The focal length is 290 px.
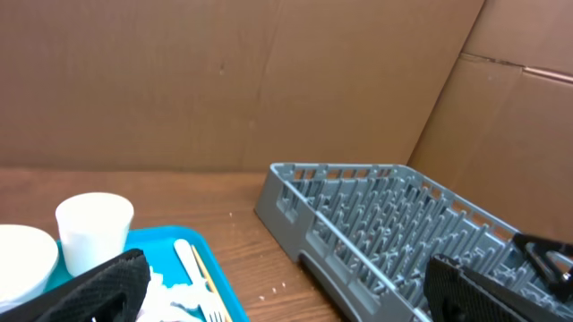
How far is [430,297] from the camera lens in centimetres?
9.3

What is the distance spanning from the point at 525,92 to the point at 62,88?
109.7cm

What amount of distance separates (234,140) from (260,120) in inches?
3.10

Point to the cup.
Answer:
(94, 229)

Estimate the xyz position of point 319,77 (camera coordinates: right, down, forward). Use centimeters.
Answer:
(7.9, -20.8, 71.8)

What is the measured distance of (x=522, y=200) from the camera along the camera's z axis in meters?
0.816

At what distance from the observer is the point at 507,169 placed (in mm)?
845

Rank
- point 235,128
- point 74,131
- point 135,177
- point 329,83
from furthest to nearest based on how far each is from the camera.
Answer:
point 329,83 → point 235,128 → point 135,177 → point 74,131

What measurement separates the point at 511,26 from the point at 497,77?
0.144 meters

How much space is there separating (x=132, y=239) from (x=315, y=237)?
27.3 cm

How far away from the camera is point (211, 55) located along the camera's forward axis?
22.60 inches

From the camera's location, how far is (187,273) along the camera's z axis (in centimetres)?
40.0

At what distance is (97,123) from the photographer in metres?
0.534

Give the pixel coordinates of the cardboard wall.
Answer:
[224,80]

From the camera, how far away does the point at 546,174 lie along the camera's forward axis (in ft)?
2.535

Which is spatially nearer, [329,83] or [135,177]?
[135,177]

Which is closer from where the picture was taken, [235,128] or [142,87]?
[142,87]

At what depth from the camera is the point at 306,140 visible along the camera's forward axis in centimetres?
79.7

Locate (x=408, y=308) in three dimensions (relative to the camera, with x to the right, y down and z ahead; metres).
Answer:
(0.138, 0.167, 0.329)
